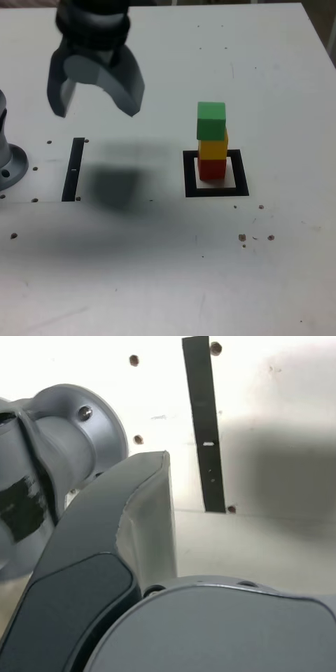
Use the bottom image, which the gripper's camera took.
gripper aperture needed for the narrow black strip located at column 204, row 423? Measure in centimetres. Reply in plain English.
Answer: A gripper closing on the narrow black strip located at column 204, row 423 needs an opening of about 1.8cm.
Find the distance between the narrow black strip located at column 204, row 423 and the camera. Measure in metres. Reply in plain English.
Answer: The camera sees the narrow black strip located at column 204, row 423 at a depth of 0.244m.
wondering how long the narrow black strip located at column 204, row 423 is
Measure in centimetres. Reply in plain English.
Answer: The maximum extent of the narrow black strip located at column 204, row 423 is roughly 14.7cm.
